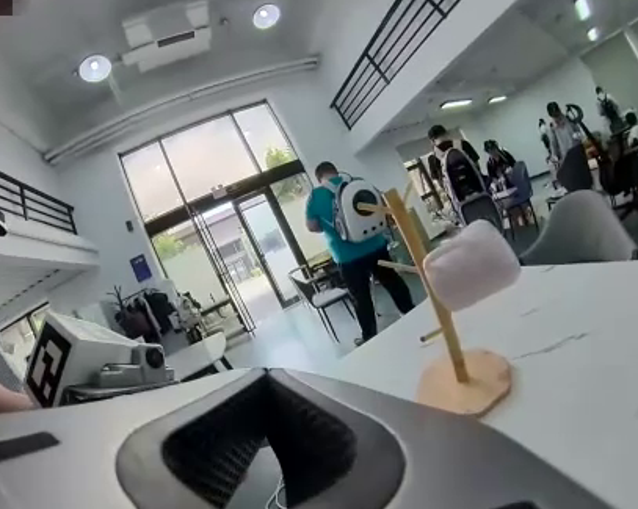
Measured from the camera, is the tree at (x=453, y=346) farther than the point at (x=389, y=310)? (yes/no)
no

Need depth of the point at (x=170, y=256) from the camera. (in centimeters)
375.1 cm

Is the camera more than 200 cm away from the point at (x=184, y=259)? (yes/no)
yes

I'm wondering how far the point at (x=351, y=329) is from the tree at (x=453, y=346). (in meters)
2.287 m

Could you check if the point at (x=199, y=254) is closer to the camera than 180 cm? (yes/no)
no

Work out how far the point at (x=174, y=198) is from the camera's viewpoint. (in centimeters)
382.3 cm

